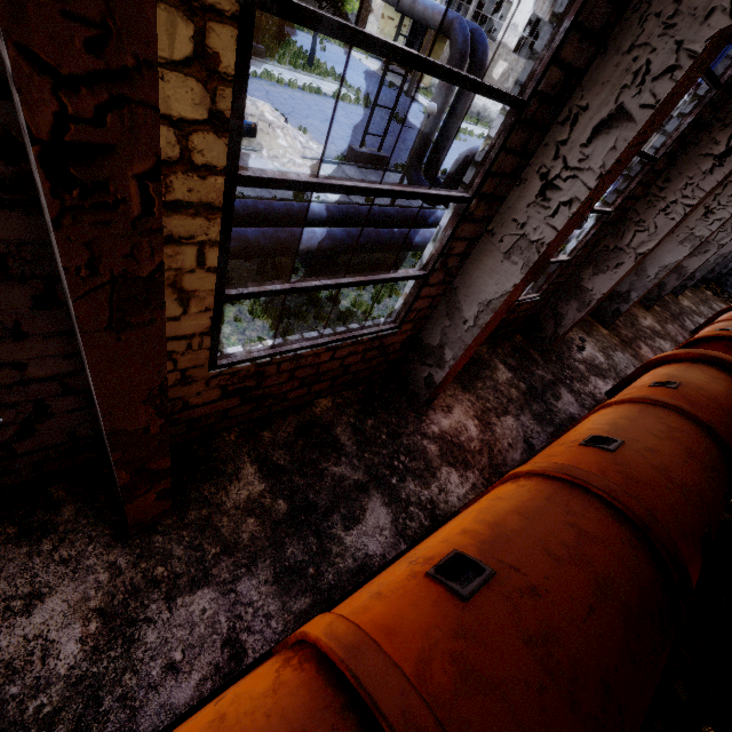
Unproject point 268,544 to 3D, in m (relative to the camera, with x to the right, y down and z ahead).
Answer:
(-1.15, 2.11, 4.31)

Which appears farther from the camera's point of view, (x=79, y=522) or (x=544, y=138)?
(x=544, y=138)

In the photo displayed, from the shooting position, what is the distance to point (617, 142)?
11.8 feet

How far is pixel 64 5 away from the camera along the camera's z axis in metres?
1.06

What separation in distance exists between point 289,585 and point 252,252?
557 cm

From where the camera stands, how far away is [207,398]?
4238 millimetres

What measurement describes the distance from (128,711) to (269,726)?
204cm

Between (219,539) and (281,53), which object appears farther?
(281,53)

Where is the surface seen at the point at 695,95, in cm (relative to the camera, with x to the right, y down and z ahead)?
(523, -428, 580)

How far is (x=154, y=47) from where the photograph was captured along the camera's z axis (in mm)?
1231

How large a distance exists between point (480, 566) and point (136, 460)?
2.91 m

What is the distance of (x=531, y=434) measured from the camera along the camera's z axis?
24.6ft

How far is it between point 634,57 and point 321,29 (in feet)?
10.1

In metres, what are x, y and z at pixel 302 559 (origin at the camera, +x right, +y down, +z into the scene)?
(-0.75, 2.29, 4.33)

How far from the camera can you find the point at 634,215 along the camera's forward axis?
7289 mm

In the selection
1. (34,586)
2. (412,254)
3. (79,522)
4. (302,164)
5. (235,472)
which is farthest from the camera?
(302,164)

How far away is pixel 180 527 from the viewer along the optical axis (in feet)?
13.5

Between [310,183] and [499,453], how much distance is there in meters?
5.76

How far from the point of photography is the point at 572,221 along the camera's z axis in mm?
4172

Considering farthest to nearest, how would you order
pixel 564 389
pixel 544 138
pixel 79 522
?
1. pixel 564 389
2. pixel 544 138
3. pixel 79 522

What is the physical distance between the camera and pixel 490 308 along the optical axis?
506 centimetres

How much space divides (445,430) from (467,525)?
9.89ft

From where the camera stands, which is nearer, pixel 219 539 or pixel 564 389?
pixel 219 539
